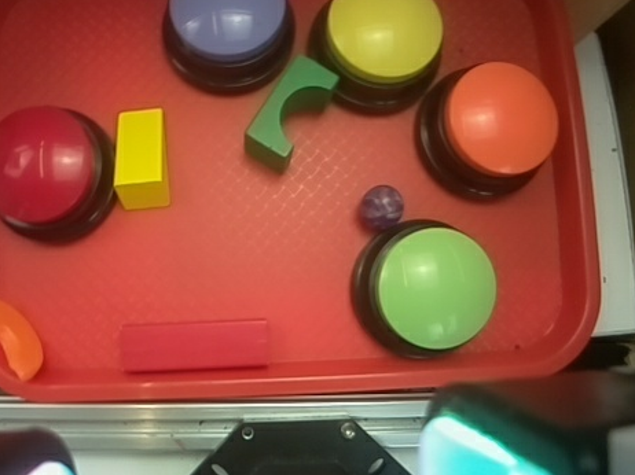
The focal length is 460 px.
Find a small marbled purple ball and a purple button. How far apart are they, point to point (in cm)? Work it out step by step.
Small marbled purple ball: pixel (382, 206), depth ≈ 27.1 cm
Purple button: pixel (231, 18), depth ≈ 26.4 cm
Gap in the image plane ≈ 14.4 cm
Depth gap = 27.1 − 26.4 = 0.7 cm
Total distance = √(gap in the image plane² + depth gap²) = √(14.4² + 0.7²) = 14.4 cm
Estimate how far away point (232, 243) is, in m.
0.294
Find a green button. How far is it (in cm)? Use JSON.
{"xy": [428, 284], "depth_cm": 25.8}
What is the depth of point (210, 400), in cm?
28.9
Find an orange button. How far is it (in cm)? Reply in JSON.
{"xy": [498, 122], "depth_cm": 26.2}
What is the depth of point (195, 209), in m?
0.295
